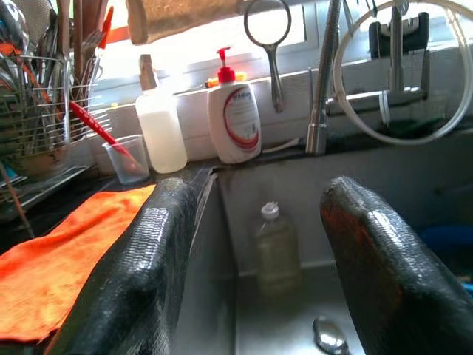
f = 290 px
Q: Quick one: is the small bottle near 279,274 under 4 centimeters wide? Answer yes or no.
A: no
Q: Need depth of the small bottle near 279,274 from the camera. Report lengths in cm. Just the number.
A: 50.8
